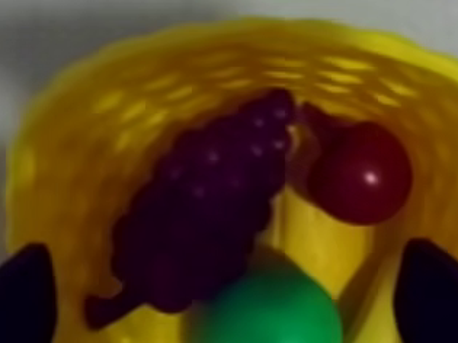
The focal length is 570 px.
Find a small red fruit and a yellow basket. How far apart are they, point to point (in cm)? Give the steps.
Small red fruit: pixel (359, 172), depth ≈ 25.0 cm
Yellow basket: pixel (162, 74), depth ≈ 22.0 cm
Difference in the image plane ≈ 9.6 cm
Depth difference = 25.0 − 22.0 = 3.0 cm
Straight-line distance = √(difference in the image plane² + depth difference²) = √(9.6² + 3.0²) = 10.1 cm
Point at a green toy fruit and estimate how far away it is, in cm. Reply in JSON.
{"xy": [265, 326], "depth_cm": 23.6}
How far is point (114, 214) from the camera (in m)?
0.26
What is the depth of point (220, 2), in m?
0.31
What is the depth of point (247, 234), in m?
0.25
